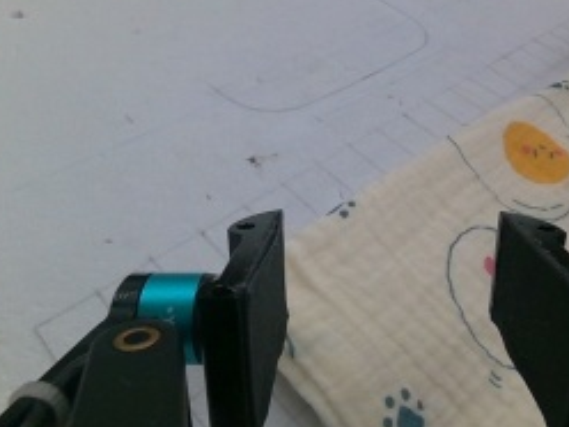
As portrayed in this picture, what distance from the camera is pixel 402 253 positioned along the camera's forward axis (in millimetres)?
172

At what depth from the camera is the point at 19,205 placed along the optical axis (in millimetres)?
187

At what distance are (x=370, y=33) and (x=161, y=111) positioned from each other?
13.6cm

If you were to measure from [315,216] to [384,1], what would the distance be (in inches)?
7.69

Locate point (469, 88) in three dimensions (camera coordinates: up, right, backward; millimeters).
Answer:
(68, 100, -262)

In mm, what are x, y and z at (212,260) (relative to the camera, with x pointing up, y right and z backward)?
(-16, -24, -176)

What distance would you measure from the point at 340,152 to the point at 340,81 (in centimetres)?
5.5

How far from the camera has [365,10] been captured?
1.014ft

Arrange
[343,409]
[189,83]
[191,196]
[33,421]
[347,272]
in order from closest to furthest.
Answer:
[33,421]
[343,409]
[347,272]
[191,196]
[189,83]

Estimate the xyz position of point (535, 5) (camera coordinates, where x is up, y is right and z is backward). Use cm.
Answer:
(14.9, 18.0, -34.1)

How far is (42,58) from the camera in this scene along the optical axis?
246 millimetres

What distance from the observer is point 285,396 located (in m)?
0.146

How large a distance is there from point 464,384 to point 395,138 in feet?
0.391

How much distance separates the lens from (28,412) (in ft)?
0.214

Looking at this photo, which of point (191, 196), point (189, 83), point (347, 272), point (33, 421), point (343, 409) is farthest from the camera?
point (189, 83)

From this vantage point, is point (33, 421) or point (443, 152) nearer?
point (33, 421)

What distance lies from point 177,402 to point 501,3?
1.196 feet

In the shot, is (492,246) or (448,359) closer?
(448,359)

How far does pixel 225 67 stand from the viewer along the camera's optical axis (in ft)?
0.834

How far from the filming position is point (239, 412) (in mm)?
75

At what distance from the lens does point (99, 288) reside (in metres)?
0.167

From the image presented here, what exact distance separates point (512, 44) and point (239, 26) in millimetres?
167

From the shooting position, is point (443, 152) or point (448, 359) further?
point (443, 152)
